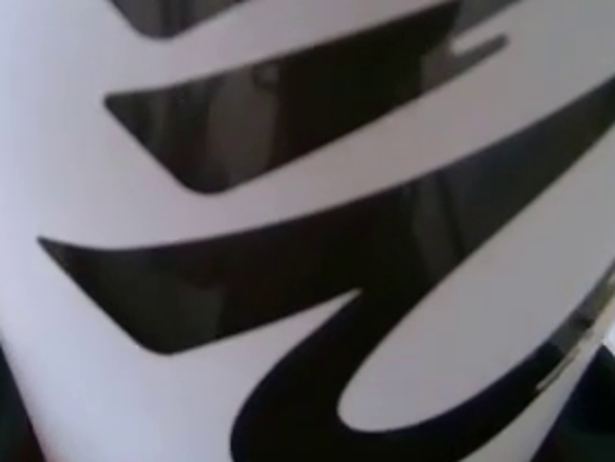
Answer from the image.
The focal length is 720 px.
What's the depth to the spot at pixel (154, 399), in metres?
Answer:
0.062 m
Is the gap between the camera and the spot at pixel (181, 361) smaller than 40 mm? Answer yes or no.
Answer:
No
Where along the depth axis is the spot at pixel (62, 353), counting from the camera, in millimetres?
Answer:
63 mm
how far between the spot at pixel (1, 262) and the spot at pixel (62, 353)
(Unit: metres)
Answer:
0.010 m
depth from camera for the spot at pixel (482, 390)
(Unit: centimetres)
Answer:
6.6 cm
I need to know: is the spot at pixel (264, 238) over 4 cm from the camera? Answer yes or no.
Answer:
Yes
